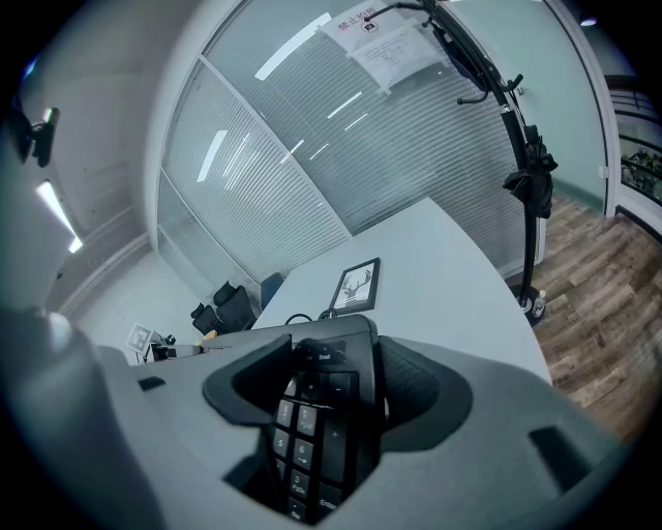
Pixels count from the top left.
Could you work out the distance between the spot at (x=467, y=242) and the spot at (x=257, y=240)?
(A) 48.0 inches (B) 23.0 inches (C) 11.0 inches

A

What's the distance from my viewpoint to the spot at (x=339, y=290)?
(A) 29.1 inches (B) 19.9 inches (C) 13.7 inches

B

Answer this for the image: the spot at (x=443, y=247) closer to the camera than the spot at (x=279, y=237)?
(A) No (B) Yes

B

